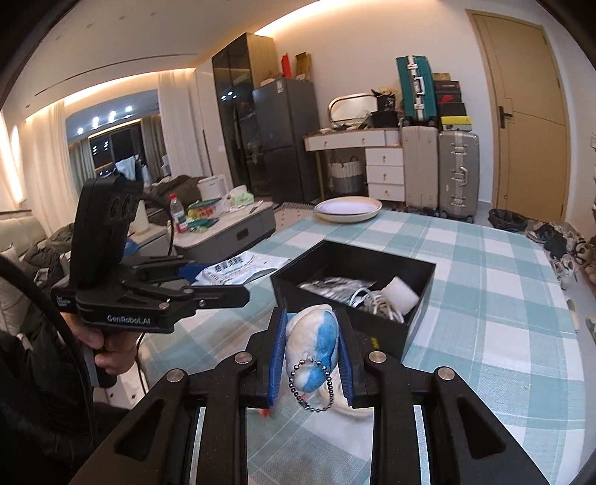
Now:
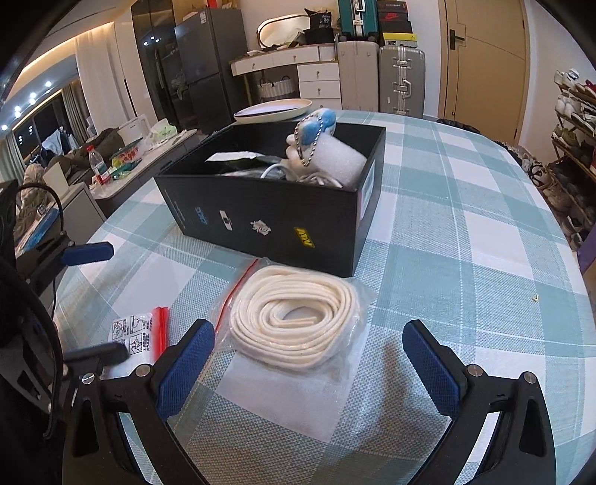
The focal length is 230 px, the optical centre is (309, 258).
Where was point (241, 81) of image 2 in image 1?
[313, 157]
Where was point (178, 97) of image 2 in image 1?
[253, 160]
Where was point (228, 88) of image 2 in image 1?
[300, 162]
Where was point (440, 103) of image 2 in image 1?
[493, 186]
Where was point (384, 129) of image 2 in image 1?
[435, 264]
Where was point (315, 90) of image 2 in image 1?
[381, 175]
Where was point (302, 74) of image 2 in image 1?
[370, 158]
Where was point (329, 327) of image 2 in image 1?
hidden
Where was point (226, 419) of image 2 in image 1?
[305, 442]
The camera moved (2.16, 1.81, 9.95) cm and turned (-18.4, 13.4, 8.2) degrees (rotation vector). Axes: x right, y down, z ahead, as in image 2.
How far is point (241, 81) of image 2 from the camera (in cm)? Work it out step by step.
Same point in image 1: (313, 157)
Lens distortion: too large to triangulate
Depth ~ 167.8 cm
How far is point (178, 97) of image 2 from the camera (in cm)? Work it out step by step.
Same point in image 1: (253, 160)
Lens distortion: too large to triangulate
Depth ~ 184.1 cm
